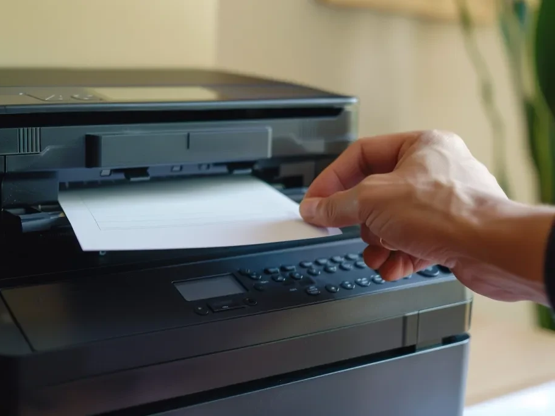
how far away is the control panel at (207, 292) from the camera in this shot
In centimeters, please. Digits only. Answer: 75.2
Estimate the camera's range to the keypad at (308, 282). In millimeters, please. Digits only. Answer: 777
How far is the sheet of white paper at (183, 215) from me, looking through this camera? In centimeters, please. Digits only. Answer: 80.2
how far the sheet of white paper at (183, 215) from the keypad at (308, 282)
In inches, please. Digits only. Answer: 4.3
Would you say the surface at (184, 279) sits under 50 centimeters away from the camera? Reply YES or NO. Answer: NO.
